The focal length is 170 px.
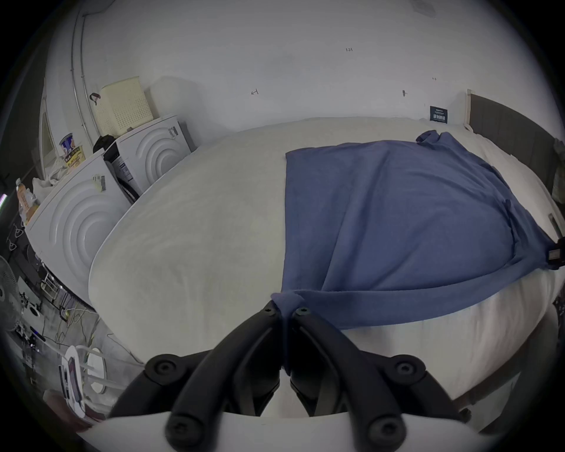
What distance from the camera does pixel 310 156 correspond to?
38.7 centimetres

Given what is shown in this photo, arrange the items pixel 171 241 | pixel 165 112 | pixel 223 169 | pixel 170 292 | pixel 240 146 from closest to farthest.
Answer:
pixel 170 292, pixel 171 241, pixel 223 169, pixel 240 146, pixel 165 112

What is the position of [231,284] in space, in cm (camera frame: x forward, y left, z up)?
(19.4, 6.4, -7.2)

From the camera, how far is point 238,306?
172 mm

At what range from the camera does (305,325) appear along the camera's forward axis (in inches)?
2.93

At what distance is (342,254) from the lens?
17.4 cm

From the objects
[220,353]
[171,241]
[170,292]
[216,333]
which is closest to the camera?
[220,353]

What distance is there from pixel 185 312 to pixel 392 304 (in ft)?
0.771

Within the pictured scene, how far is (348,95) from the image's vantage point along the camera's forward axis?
2.549 feet

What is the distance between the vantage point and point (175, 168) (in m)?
0.703

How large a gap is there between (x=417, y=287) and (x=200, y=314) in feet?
0.803

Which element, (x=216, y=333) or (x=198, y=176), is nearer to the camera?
(x=216, y=333)

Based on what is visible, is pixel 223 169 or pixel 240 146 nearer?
pixel 223 169

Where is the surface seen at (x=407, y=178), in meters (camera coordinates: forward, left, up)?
(0.236, -0.221, 0.085)

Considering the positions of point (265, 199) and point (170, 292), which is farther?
point (265, 199)

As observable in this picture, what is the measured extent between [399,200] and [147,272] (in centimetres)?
44.7

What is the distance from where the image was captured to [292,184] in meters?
0.316

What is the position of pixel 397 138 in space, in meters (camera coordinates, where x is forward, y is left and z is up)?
(0.422, -0.382, 0.294)

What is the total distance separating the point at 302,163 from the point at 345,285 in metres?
0.299

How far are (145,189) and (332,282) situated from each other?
104.9 cm

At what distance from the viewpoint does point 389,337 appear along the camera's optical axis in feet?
0.370

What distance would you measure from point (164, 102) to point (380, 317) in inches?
68.33

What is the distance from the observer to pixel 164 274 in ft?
0.749
